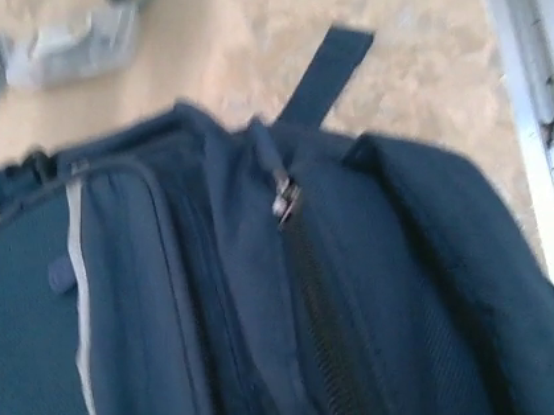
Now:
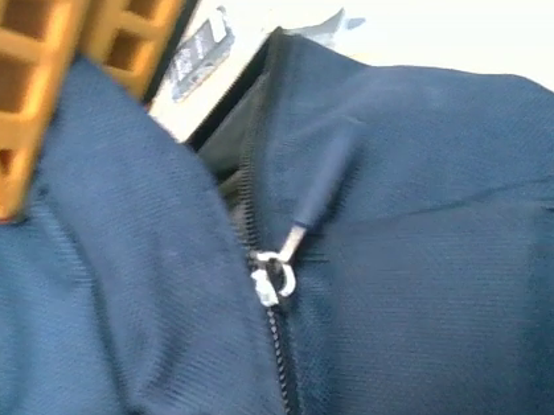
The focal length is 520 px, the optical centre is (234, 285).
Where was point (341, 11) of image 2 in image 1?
[96, 32]
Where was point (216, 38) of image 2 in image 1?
out of view
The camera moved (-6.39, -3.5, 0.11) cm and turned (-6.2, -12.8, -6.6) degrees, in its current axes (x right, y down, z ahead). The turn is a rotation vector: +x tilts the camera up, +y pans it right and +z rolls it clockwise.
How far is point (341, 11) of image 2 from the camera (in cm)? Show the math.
Same point in image 1: (96, 32)
Lens distortion: small
Without the rotation = (96, 32) rotated by (6.2, 12.8, 6.6) degrees = (244, -42)
Shift in x = 244 − 341 = -97 px
Pixels from centre = 244 − 234 = 10 px
Depth = (focal length × move right − pixels from centre × move ahead) ÷ shift = (520 × (-6.39) − 10 × 0.11) ÷ (-97) = (-3322.8 − 1.1) ÷ (-97) = -3323.9 ÷ (-97) = 34.3 cm
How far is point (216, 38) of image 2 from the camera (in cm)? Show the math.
Same point in image 1: out of view, so can't triangulate
Depth ≈ 43.6 cm
